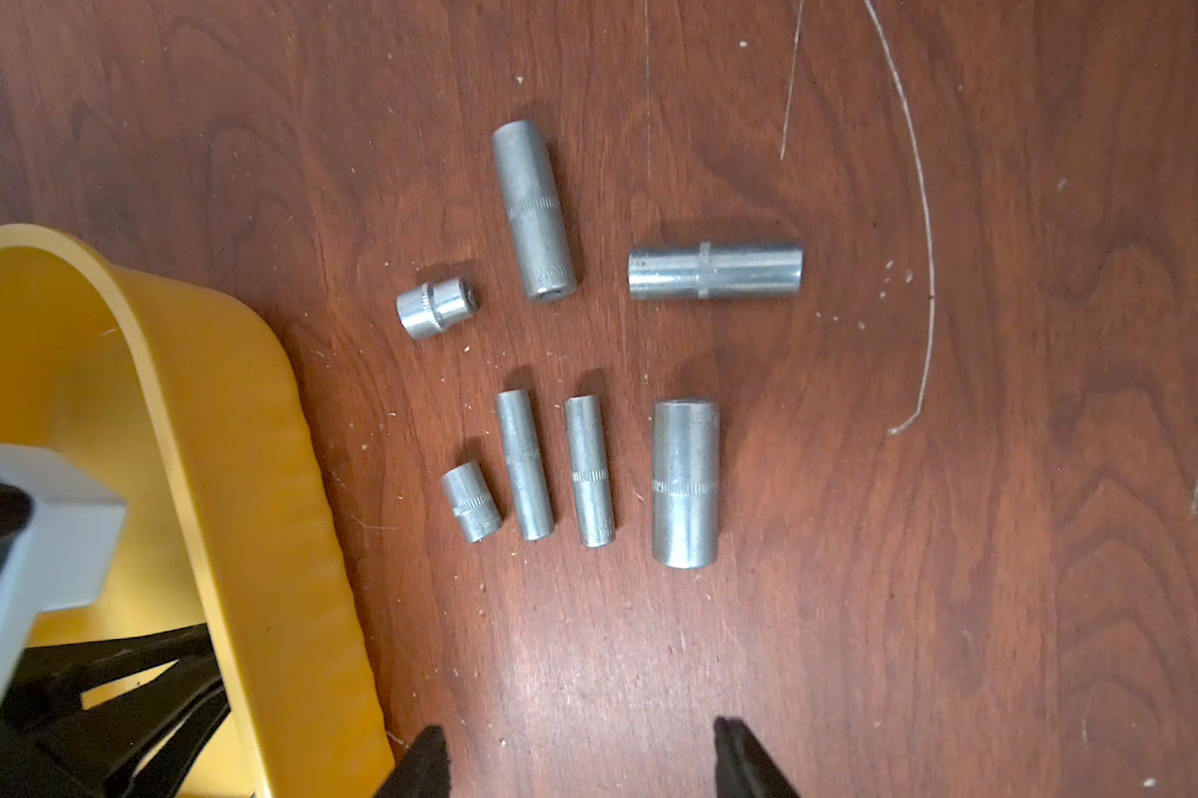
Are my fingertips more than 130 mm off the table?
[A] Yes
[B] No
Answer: B
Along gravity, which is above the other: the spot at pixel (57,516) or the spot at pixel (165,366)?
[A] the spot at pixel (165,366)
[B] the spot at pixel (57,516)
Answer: B
